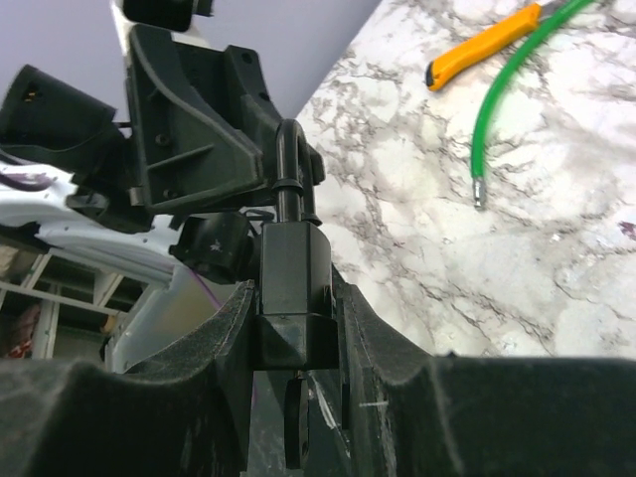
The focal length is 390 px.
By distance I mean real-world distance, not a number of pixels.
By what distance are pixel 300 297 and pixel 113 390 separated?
8.0 centimetres

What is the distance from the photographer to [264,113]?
0.212m

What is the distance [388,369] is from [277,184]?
0.276 feet

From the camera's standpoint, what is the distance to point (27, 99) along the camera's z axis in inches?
9.40

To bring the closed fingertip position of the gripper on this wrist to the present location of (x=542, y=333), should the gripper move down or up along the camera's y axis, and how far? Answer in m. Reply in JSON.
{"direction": "down", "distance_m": 0.050}

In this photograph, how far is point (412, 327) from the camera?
0.373m

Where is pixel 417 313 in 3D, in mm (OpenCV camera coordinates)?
(93, 69, 375)

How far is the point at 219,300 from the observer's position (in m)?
0.639

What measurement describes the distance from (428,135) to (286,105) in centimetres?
35.5

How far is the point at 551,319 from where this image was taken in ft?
0.958

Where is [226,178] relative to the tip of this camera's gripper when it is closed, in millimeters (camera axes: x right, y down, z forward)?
(-36, -47, 22)

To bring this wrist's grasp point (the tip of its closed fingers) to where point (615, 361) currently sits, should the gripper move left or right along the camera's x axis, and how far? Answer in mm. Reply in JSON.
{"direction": "right", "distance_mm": 33}

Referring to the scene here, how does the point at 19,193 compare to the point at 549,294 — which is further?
the point at 19,193

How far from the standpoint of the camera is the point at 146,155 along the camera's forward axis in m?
0.201

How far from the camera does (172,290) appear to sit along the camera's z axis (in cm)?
78.6

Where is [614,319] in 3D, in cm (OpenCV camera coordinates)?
(20.1, 5.4, 26.4)

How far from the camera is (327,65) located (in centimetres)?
70.3

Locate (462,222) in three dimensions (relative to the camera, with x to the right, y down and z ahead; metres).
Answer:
(0.137, -0.019, 0.375)

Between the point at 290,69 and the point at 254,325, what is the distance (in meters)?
0.651

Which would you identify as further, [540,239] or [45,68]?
[45,68]

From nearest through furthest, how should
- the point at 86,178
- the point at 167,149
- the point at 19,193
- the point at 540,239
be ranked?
the point at 167,149 → the point at 86,178 → the point at 540,239 → the point at 19,193

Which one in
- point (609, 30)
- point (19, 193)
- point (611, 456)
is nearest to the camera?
point (611, 456)

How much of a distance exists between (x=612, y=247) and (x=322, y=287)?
0.260 m

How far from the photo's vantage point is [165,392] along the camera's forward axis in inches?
2.05

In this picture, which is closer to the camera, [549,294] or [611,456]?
[611,456]

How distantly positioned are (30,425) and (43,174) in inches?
17.28

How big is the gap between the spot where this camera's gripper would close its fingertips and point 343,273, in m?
0.318
